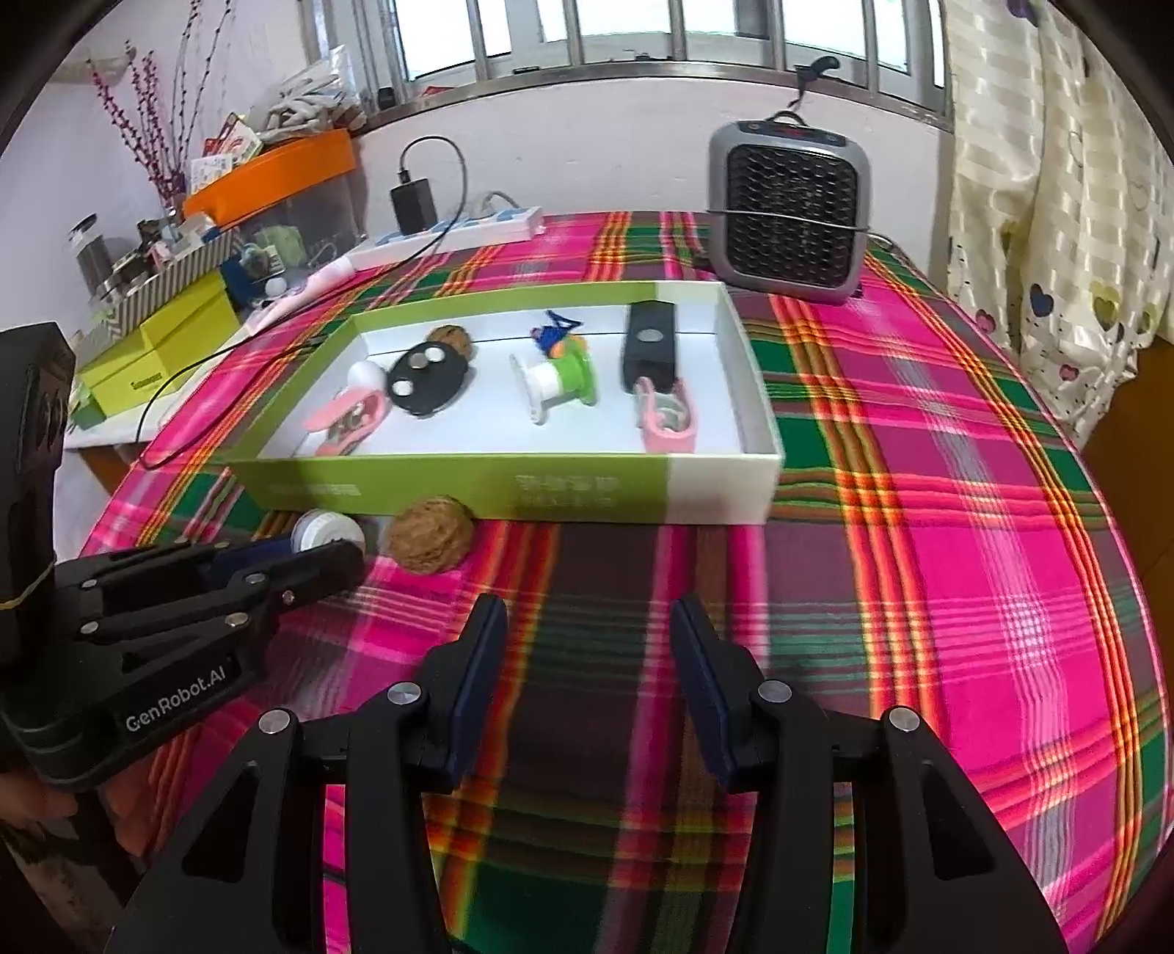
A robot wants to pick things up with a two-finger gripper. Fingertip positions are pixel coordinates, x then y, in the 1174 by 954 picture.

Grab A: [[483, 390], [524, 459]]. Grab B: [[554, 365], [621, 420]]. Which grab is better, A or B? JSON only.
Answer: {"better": "B", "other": "slips"}

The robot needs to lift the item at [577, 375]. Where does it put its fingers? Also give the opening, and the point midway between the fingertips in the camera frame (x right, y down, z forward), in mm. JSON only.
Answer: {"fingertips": [[508, 423], [610, 379]], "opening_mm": 55, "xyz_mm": [-10, -43, 210]}

